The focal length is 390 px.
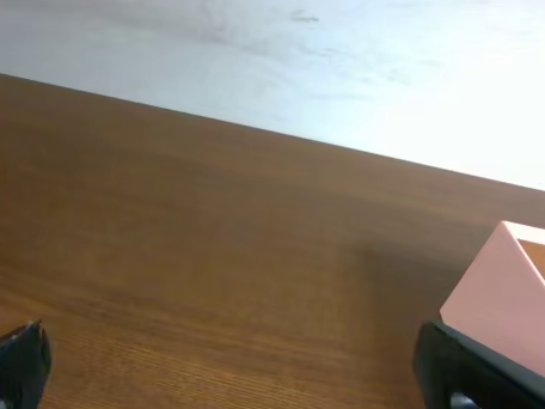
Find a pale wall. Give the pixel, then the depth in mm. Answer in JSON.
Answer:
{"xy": [329, 50], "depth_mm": 561}

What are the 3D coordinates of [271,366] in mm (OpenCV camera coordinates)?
(-1, 116, 277)

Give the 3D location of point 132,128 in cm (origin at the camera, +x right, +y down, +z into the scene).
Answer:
(-20.4, -11.0, 54.7)

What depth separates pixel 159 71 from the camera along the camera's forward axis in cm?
60.2

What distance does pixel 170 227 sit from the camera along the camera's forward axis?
0.380 metres

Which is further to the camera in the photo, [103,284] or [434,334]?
[103,284]

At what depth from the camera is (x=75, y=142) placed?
19.02 inches

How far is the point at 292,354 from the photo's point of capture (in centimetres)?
29.0

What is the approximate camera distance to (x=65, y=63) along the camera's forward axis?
61.1 centimetres

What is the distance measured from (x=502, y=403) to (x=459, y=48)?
57.1 centimetres

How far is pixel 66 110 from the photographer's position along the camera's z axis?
0.555 meters

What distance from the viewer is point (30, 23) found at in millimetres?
582

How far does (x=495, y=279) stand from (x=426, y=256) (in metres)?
0.134

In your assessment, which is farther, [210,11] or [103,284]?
[210,11]

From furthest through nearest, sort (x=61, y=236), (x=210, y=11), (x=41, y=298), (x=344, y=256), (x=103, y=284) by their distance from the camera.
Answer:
(x=210, y=11), (x=344, y=256), (x=61, y=236), (x=103, y=284), (x=41, y=298)

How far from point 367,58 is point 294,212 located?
0.265 m

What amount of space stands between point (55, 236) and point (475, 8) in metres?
0.562

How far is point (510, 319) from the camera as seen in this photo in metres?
0.270
